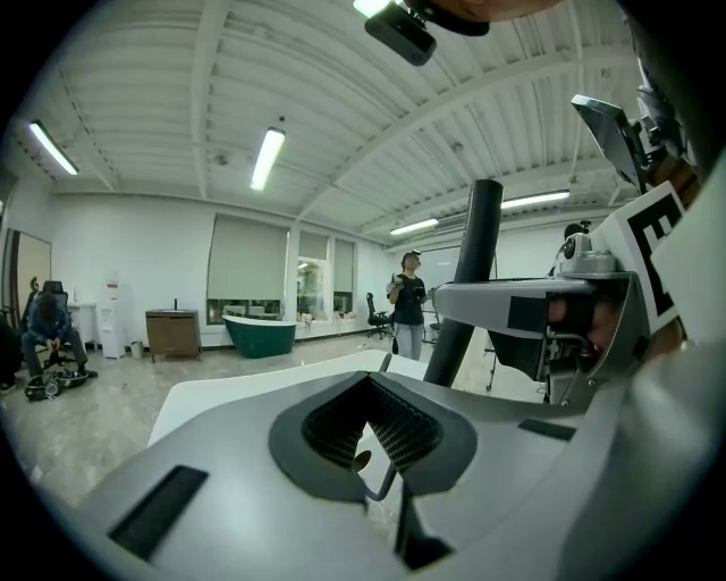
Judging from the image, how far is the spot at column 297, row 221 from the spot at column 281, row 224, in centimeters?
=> 36.0
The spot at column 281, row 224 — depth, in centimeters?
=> 320.5
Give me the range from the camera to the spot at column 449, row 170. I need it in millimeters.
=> 2016
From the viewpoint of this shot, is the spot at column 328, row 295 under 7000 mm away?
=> yes
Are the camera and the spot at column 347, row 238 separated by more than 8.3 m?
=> no
